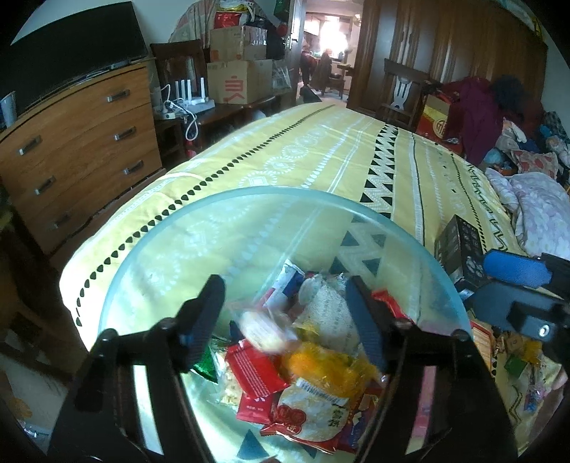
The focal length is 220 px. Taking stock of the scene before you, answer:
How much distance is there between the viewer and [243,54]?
42.79 inches

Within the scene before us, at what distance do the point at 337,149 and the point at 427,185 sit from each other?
1.052 ft

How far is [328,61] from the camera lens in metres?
3.118

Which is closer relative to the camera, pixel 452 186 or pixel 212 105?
pixel 452 186

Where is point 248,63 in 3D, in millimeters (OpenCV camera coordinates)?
(-207, -1038, 1099)

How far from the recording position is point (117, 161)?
2.377 feet

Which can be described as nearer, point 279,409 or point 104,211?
point 279,409

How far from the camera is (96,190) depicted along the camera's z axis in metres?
0.672

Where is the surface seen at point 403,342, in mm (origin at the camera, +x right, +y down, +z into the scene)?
(43, 41, 60)

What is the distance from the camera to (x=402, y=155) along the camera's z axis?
709mm

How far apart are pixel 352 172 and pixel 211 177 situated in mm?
359

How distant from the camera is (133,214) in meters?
0.349

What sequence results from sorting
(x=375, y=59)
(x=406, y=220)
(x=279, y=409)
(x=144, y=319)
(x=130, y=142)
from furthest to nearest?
(x=375, y=59)
(x=130, y=142)
(x=406, y=220)
(x=144, y=319)
(x=279, y=409)

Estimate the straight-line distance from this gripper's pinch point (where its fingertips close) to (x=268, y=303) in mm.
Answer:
136

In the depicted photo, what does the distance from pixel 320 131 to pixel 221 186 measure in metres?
0.471

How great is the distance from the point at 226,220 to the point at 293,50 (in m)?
2.135

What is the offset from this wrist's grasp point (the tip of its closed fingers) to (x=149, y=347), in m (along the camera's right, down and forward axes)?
(-0.045, 0.007, -0.074)

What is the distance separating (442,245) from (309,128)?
589 millimetres

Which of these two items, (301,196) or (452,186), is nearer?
(301,196)

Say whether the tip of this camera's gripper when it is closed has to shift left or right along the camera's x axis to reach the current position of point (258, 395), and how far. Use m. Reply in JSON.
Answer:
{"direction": "left", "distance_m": 0.021}

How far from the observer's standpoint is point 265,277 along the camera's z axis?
0.304 m

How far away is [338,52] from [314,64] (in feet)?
1.821

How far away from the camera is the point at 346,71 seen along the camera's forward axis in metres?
3.202

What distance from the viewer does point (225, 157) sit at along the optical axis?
514 mm

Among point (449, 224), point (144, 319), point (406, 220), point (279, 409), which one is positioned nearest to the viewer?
point (279, 409)

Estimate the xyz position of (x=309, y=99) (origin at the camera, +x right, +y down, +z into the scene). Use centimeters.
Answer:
(38.8, -174.8, 264.2)

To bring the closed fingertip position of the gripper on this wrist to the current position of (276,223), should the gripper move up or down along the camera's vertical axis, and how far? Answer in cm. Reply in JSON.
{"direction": "up", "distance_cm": 3.9}
